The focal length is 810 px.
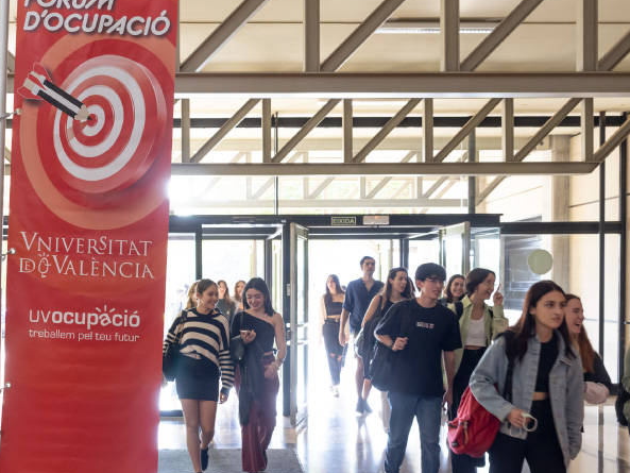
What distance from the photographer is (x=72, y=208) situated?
120 inches

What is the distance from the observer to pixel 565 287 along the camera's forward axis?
12118 millimetres

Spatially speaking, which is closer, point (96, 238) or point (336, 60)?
point (96, 238)

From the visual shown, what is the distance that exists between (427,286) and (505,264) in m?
6.55

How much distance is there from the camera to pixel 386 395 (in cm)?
898

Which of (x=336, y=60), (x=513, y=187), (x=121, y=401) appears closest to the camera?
(x=121, y=401)

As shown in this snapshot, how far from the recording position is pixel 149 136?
3.06m

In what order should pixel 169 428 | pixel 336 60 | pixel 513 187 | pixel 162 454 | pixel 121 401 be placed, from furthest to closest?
pixel 513 187 > pixel 169 428 > pixel 162 454 > pixel 336 60 > pixel 121 401

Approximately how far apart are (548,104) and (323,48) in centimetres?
397

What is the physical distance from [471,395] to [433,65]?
5.61m

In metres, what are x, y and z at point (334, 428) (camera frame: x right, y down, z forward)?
(0.21, 2.08, 8.75)

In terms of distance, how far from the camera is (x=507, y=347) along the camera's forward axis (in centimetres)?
402

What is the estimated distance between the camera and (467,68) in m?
5.47

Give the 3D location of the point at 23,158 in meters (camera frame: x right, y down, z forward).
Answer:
(-1.11, -0.30, 3.07)

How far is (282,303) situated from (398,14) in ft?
11.7

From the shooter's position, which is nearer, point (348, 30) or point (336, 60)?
point (336, 60)

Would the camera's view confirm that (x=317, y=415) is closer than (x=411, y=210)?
Yes

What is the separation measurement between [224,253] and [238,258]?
1.35ft

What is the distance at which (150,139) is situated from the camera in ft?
10.1

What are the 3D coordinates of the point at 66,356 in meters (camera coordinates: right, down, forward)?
(-0.93, 0.45, 3.01)

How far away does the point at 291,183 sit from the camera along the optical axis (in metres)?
13.7

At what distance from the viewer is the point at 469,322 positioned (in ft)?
21.0

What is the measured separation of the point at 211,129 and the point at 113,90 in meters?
9.24
